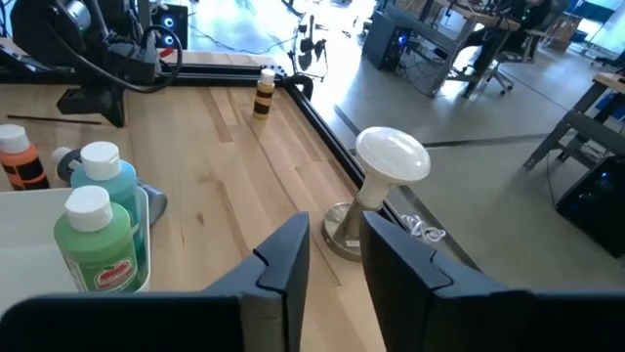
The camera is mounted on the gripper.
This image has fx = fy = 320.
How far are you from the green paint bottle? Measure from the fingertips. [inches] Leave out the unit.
8.1
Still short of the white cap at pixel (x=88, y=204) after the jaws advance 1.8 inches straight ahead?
Yes
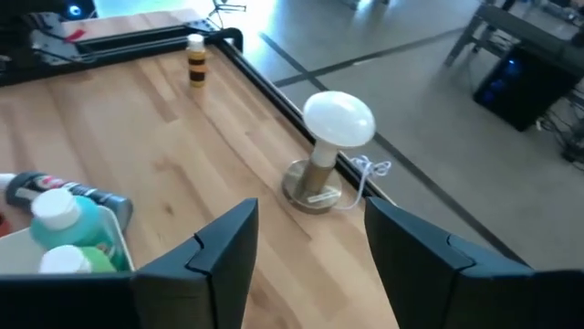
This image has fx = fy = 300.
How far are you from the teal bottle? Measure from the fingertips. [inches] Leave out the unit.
9.1
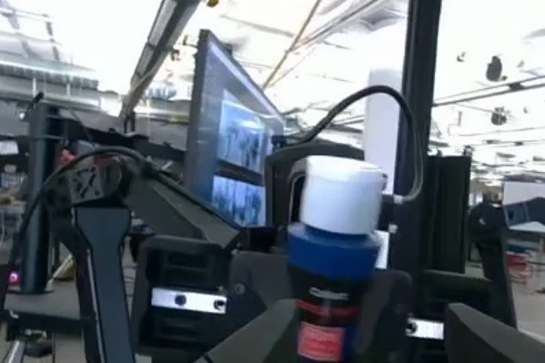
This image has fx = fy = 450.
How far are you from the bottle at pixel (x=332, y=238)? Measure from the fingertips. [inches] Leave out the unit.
1.6
